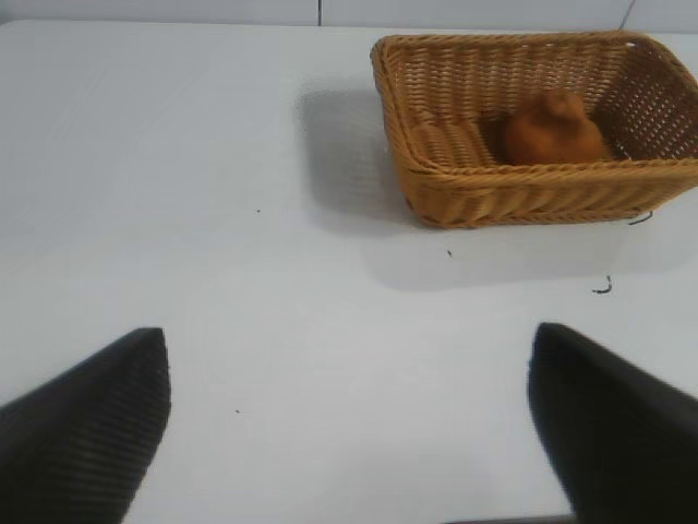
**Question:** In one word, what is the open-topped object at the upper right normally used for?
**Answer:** Holding

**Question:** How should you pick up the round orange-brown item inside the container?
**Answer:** Reach in from above and grip it gently so it isn't squashed.

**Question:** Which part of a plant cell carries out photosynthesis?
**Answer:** The chloroplast

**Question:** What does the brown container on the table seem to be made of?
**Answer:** Woven wicker or rattan

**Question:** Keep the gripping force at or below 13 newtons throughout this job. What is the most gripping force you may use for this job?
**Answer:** You may use at most 13 newtons of gripping force.

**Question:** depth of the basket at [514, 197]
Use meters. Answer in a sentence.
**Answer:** The basket at [514, 197] lies at roughly 0.431m from the camera.

